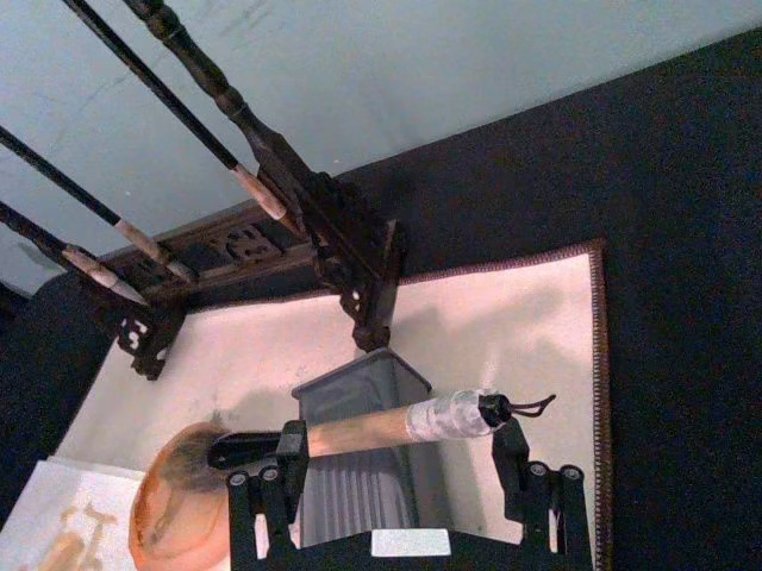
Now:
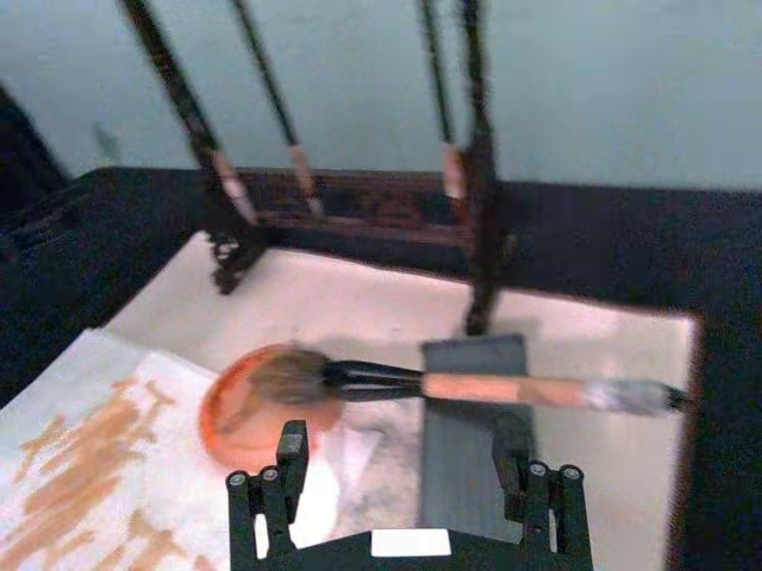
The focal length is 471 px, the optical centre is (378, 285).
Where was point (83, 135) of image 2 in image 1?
[14, 257]
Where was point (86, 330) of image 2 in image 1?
[38, 462]
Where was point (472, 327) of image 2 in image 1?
[364, 344]
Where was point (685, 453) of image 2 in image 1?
[605, 422]
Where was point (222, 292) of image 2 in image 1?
[149, 378]
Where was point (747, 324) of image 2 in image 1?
[651, 235]
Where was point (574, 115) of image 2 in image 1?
[418, 66]
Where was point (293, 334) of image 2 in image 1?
[214, 403]
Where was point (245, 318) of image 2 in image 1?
[171, 400]
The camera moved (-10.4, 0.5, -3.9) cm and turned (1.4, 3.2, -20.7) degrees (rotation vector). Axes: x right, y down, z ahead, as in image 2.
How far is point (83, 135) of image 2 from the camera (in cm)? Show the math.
In image 1: (14, 257)
Lens distortion: small
With the camera's turn undone = (14, 257) rotated by (-1.4, -3.2, 20.7) degrees = (6, 131)
Shift in x = 6 − 83 = -77 px
Pixels from centre = 6 − 378 = -372 px
Depth = (focal length × move right − pixels from centre × move ahead) / shift = (471 × (-10.4) − (-372) × (-3.9)) / (-77) = (-4898.4 − 1450.8) / (-77) = -6349.2 / (-77) = 82.5 cm
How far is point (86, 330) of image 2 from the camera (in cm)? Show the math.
In image 1: (38, 462)
Lens distortion: small
With the camera's turn undone = (38, 462) rotated by (-1.4, -3.2, 20.7) degrees = (-52, 340)
Shift in x = -52 − 86 = -138 px
Pixels from centre = -52 − 378 = -430 px
Depth = (focal length × move right − pixels from centre × move ahead) / shift = (471 × (-10.4) − (-430) × (-3.9)) / (-138) = (-4898.4 − 1677) / (-138) = -6575.4 / (-138) = 47.6 cm
